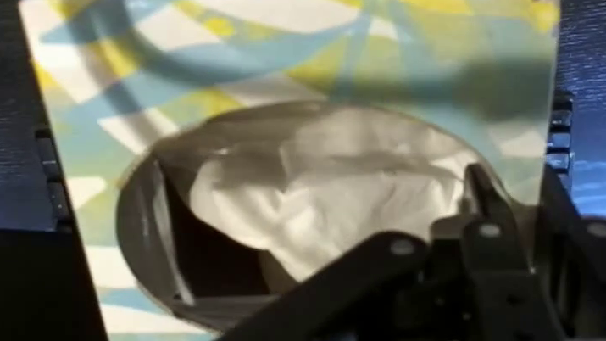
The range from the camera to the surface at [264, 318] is 10.3 cm.
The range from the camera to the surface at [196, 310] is 17.4 cm.
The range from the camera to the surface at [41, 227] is 59.8 cm.
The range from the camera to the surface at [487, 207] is 13.7 cm.
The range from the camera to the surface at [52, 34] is 13.7 cm.
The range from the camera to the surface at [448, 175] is 16.4 cm.
